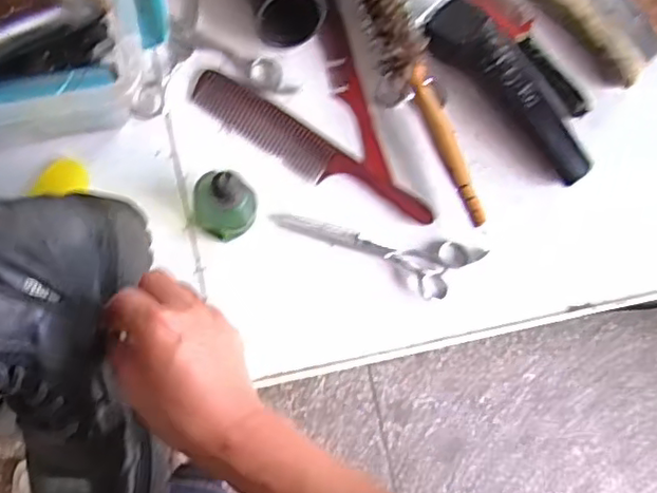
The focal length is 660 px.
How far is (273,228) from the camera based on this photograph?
1.690 feet

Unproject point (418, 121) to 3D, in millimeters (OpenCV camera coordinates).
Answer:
(69, -95, 537)

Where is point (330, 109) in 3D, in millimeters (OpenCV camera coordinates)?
(0, -106, 534)

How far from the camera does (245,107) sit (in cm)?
52.2

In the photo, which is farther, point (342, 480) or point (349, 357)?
point (349, 357)

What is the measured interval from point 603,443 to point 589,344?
208 millimetres

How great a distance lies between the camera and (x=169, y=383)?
33.5 cm

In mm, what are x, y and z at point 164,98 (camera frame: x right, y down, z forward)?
(-126, -111, 507)

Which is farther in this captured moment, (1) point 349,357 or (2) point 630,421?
(2) point 630,421

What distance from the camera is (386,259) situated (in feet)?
1.715

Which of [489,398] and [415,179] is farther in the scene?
[489,398]

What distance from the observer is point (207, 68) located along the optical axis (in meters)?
0.520

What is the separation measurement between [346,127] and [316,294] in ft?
0.437

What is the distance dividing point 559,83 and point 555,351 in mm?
933

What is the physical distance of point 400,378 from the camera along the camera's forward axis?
50.98 inches

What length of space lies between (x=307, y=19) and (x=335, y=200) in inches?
5.20

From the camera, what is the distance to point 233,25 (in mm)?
530

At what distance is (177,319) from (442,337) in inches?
9.76

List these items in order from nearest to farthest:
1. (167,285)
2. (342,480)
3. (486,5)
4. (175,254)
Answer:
1. (342,480)
2. (167,285)
3. (175,254)
4. (486,5)

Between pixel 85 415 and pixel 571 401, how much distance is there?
1.227 metres

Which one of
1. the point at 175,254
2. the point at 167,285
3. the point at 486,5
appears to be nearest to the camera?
the point at 167,285

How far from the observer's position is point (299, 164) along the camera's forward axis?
0.518 meters

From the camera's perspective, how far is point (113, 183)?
490 mm
